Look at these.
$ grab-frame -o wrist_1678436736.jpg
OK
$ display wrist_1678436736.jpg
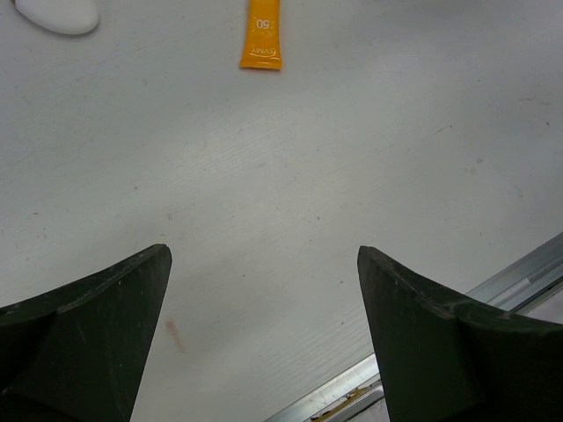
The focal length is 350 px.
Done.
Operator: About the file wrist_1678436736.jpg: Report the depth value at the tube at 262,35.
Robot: Along the camera's viewing axis, the tube at 262,35 is 37.3 cm out.
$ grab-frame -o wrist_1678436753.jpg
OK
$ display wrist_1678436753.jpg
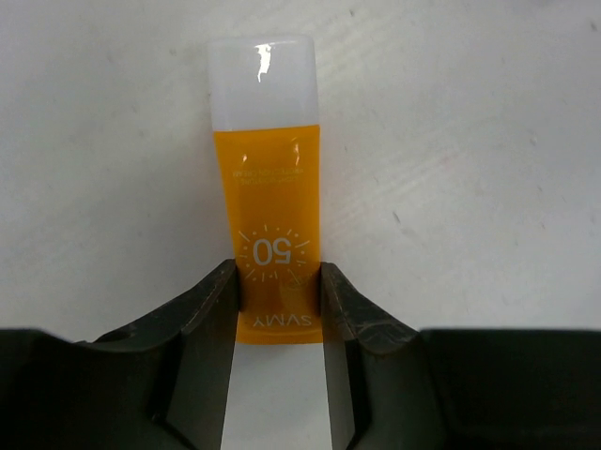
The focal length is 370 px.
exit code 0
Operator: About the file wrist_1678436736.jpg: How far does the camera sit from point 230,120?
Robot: The depth at point 230,120 is 36.3 cm.
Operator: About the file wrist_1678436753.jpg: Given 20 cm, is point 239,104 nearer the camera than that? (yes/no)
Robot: yes
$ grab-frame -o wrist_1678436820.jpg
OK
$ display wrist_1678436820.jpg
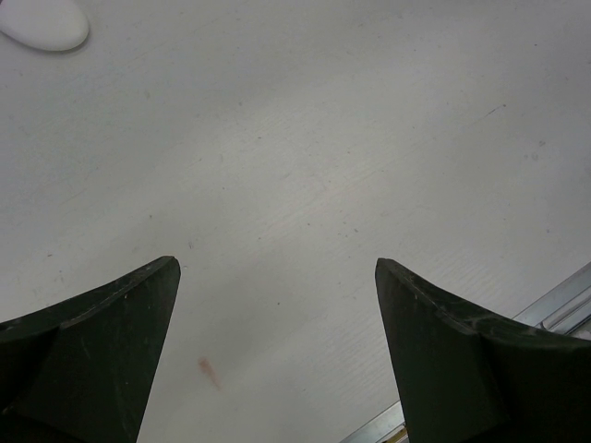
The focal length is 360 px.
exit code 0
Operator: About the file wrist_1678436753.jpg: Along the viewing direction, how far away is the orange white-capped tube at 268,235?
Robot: The orange white-capped tube at 268,235 sits 12.5 cm from the camera.
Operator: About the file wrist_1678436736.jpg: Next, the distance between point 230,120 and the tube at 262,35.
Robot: Point 230,120 and the tube at 262,35 sit about 10.2 cm from each other.
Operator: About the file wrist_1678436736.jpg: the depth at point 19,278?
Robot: The camera is separated from point 19,278 by 31.1 cm.
